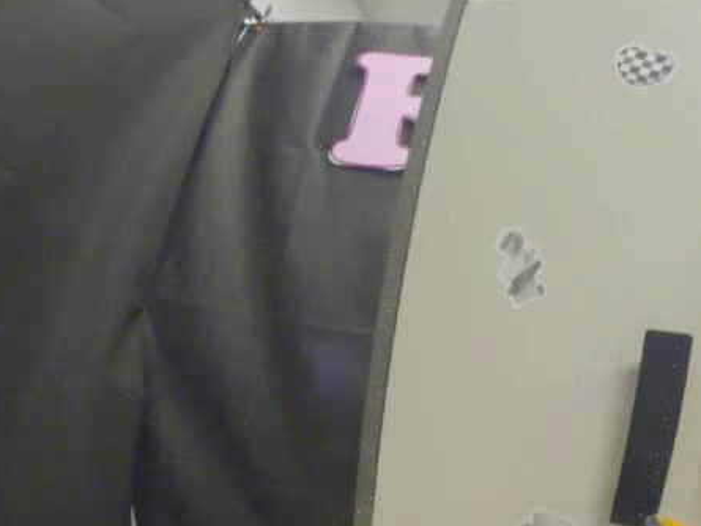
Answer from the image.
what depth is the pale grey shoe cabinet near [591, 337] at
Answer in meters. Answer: 0.333 meters
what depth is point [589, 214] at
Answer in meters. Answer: 0.351 meters
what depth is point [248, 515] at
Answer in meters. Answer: 1.040 meters
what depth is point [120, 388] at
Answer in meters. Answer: 1.029 meters
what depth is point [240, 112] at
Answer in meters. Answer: 1.216 meters
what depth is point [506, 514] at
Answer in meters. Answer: 0.340 meters
